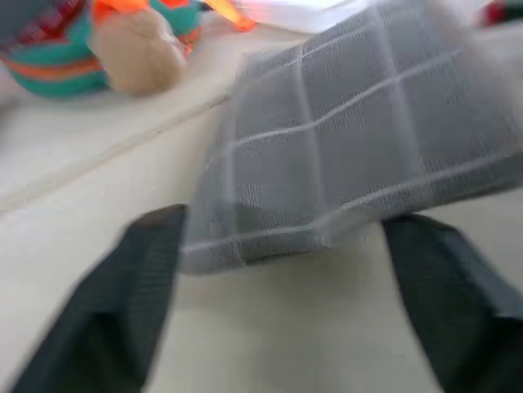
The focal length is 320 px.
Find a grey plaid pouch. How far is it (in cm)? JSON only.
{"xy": [382, 119], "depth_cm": 10.0}
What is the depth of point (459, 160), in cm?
8.1
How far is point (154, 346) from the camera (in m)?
0.07
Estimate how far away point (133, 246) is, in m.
0.07
